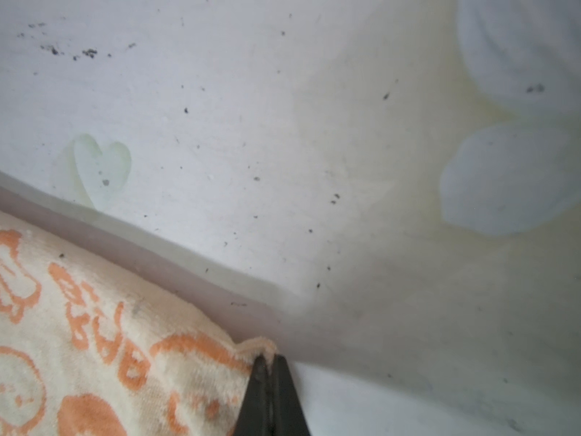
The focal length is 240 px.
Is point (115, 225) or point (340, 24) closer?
point (340, 24)

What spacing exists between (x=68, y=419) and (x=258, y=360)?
0.402ft

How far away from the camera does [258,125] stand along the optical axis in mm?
95

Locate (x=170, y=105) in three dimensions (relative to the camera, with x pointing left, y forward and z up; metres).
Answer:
(0.051, 0.101, 0.044)

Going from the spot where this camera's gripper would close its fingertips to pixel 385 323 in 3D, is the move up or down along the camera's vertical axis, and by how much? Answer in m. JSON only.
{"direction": "up", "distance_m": 0.018}

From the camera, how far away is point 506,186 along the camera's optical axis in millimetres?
83

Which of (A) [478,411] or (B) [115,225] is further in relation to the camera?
(B) [115,225]

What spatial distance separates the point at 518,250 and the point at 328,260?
59 mm

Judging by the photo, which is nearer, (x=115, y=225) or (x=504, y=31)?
(x=504, y=31)

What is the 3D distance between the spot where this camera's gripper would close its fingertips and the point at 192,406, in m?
0.035

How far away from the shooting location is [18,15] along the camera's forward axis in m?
0.110

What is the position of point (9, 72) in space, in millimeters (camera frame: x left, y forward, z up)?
(140, 114, 68)

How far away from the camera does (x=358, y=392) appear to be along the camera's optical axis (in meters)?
0.096

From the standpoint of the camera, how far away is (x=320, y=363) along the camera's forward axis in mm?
98

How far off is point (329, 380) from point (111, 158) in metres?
0.132

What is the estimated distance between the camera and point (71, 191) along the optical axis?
0.370 feet

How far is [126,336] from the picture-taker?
0.097m

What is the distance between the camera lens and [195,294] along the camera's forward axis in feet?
0.345

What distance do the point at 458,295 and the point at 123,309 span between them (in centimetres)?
12.9

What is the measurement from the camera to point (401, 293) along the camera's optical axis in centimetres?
9.1

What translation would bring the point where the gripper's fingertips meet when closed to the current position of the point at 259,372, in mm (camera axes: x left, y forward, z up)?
(2, -12, 6)

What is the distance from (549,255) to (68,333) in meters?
0.198

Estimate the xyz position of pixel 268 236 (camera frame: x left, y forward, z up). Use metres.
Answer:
(0.010, 0.098, -0.007)

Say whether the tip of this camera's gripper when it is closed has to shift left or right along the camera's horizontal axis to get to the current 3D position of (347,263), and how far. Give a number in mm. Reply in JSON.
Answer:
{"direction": "right", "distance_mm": 30}

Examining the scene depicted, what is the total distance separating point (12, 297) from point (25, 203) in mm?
47
